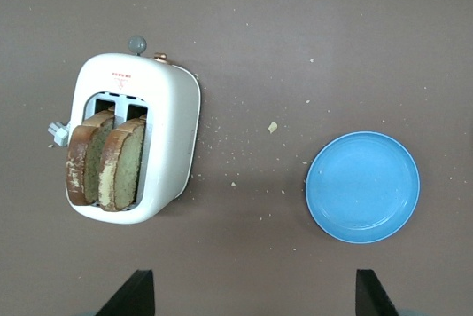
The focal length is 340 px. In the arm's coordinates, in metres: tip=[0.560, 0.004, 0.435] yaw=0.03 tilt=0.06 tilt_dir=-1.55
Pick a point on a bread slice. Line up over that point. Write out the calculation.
Bread slice: pixel (90, 134)
Going straight down, the gripper lands at: (271, 144)
Error right in the picture: about -0.202 m
Error up in the picture: about 0.047 m
Picture right, in the arm's axes = (cos(yaw), sin(yaw)) = (cos(0.03), sin(0.03)) = (1.000, 0.030)
Picture up, in the arm's axes = (-sin(yaw), cos(yaw)) = (-0.030, 1.000)
Move = error right * picture right + error up * picture up = -0.202 * (1.000, 0.030) + 0.047 * (-0.030, 1.000) = (-0.203, 0.041) m
Goal = tip + move = (0.560, 0.004) + (-0.203, 0.041) = (0.357, 0.045) m
Distance to move = sqrt((-0.203)^2 + 0.041^2) = 0.207 m
Lined up before moving (within 0.02 m)? 0.207 >= 0.02, so no
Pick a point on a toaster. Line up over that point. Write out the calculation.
Toaster: pixel (135, 85)
Going straight down, the gripper lands at: (271, 144)
Error right in the picture: about -0.165 m
Error up in the picture: about 0.102 m
Picture right, in the arm's axes = (cos(yaw), sin(yaw)) = (cos(0.03), sin(0.03)) = (1.000, 0.030)
Picture up, in the arm's axes = (-sin(yaw), cos(yaw)) = (-0.030, 1.000)
Move = error right * picture right + error up * picture up = -0.165 * (1.000, 0.030) + 0.102 * (-0.030, 1.000) = (-0.168, 0.097) m
Goal = tip + move = (0.560, 0.004) + (-0.168, 0.097) = (0.392, 0.101) m
Distance to move = sqrt((-0.168)^2 + 0.097^2) = 0.194 m
Lined up before moving (within 0.02 m)? 0.194 >= 0.02, so no
